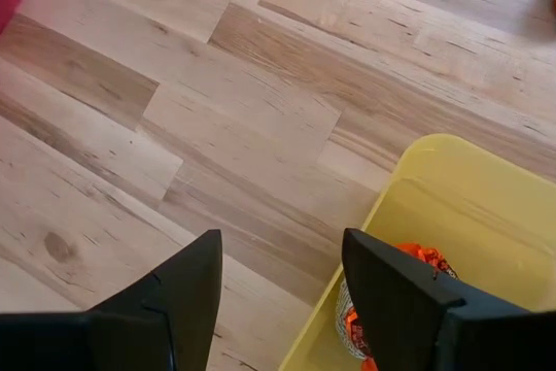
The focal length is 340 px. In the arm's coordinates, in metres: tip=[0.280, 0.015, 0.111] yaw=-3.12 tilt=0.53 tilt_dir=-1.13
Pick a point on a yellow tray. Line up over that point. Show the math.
Yellow tray: pixel (462, 204)
Going straight down, the gripper lands at: (314, 233)
Offset right in the picture ≈ 0.094 m
Offset up in the picture ≈ 0.019 m
Picture right, in the arm's axes = (cos(yaw), sin(yaw)) = (cos(-3.12), sin(-3.12)) = (-1.000, -0.022)
Picture up, in the arm's axes = (-sin(yaw), cos(yaw)) = (0.022, -1.000)
Move = offset right * picture right + offset up * picture up = 0.094 * (-1.000, -0.022) + 0.019 * (0.022, -1.000) = (-0.094, -0.021) m
Goal = tip + move = (0.280, 0.015) + (-0.094, -0.021) = (0.186, -0.006) m
Distance to move = sqrt((-0.094)^2 + (-0.021)^2) = 0.096 m
Lined up already (within 0.02 m)? 0.096 >= 0.02, so no
